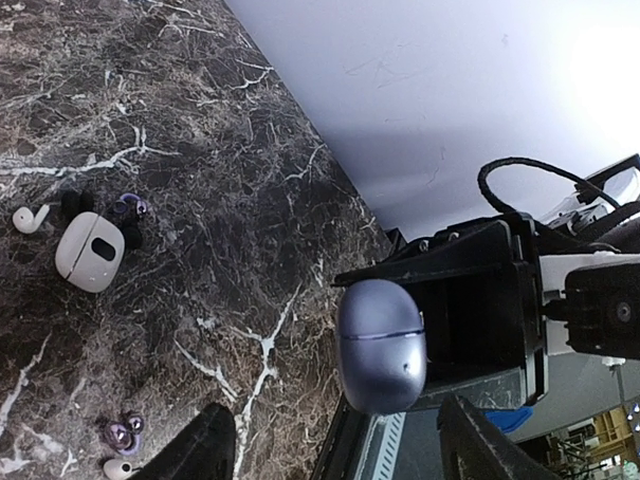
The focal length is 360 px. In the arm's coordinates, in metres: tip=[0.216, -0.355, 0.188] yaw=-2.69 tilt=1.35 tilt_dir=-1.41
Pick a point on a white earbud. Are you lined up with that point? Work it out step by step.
White earbud: at (24, 221)
Where the gripper would land, going straight down: (112, 441)
Offset right in the picture ≈ -0.111 m
Offset up in the picture ≈ 0.099 m
Picture right, in the arm's axes = (cos(yaw), sin(yaw)) = (cos(-2.69), sin(-2.69)) = (-0.900, -0.436)
Picture up, in the arm's axes = (-sin(yaw), cos(yaw)) = (0.436, -0.900)
Move = offset right × picture right + offset up × picture up = -0.111 × (-0.900, -0.436) + 0.099 × (0.436, -0.900) = (0.143, -0.041) m
Goal = tip + move = (0.216, -0.355) + (0.143, -0.041) = (0.359, -0.396) m
Length of the move = √(0.143² + (-0.041)²) = 0.149 m
Lined up (within 0.02 m)? 0.149 ≥ 0.02, so no
